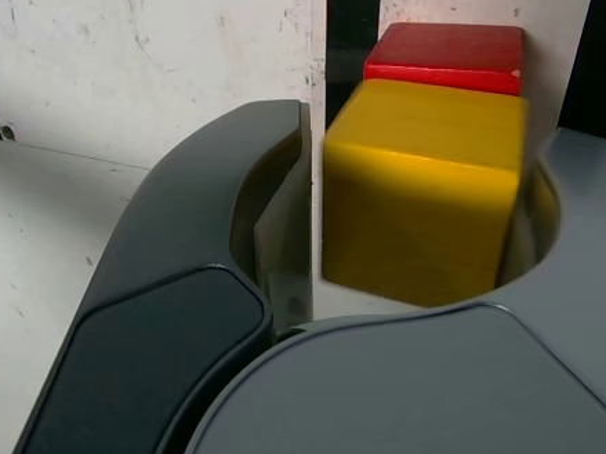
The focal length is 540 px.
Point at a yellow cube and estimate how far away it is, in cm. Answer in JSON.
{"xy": [423, 159], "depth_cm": 10.6}
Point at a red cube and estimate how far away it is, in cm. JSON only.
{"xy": [478, 57], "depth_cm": 14.5}
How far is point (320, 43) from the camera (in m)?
0.190
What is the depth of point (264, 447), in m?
0.054
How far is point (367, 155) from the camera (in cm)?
11.0
